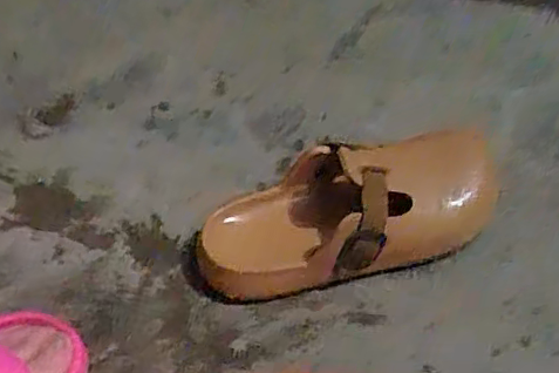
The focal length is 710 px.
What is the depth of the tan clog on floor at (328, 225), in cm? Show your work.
Edge pixels: (195, 244), (496, 174)
Actual size ≈ 24.3 cm
Size in pixels = √((496 - 195)² + (244 - 174)²) = 309 px
Distance = focal length × actual size / size in pixels = 710 × 24.3 / 309 = 55.8 cm
